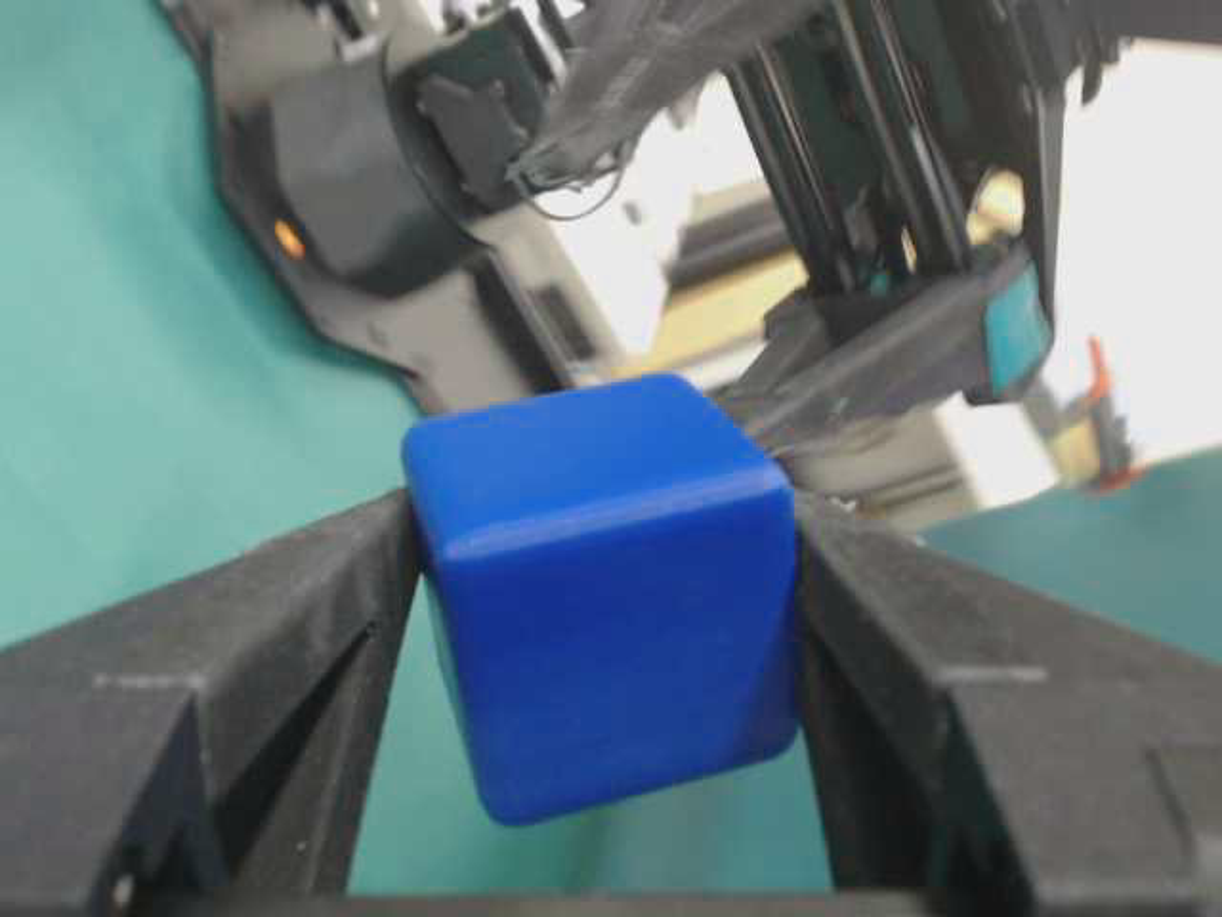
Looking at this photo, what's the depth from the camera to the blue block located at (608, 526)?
approximately 12.6 centimetres
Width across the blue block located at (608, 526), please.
approximately 3.8 centimetres
